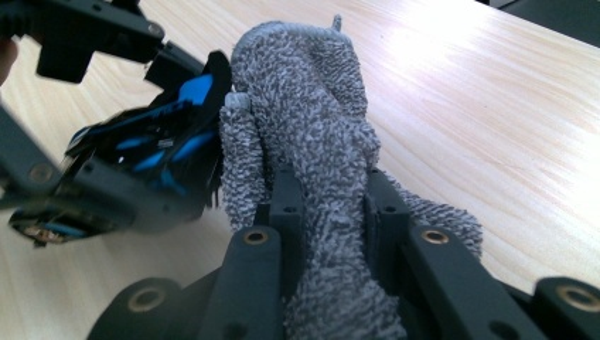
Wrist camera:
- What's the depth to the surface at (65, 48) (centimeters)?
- ~13.2 centimeters.
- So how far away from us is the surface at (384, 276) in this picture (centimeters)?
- ~7.5 centimeters.
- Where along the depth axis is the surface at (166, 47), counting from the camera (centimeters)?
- ~14.3 centimeters.
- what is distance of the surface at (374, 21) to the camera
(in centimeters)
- ~33.3 centimeters.
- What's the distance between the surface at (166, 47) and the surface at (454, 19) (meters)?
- ~0.314 meters.
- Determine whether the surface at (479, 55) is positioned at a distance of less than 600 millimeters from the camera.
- Yep.
